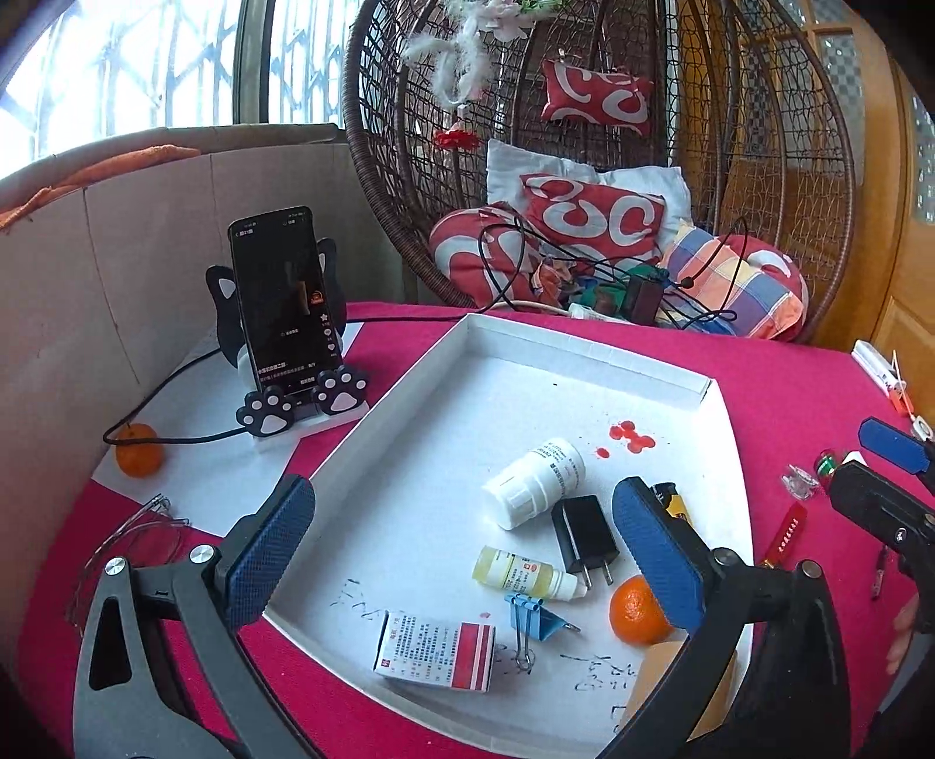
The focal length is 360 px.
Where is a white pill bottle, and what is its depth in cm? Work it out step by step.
Location: (535, 482)
Opposite edges: (517, 459), (549, 509)
Size in pixels = √((549 - 517)² + (509 - 459)²) = 59 px
Actual size ≈ 3.5 cm
Distance = focal length × actual size / size in pixels = 360 × 3.5 / 59 = 21.4 cm
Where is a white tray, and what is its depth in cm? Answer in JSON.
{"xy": [408, 374], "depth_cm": 26.5}
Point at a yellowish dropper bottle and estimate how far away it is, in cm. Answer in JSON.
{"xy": [526, 573], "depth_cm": 16.5}
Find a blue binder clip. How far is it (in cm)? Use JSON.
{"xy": [535, 619], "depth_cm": 13.9}
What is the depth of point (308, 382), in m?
0.26
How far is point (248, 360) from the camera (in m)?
0.26
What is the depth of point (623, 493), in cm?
9.9
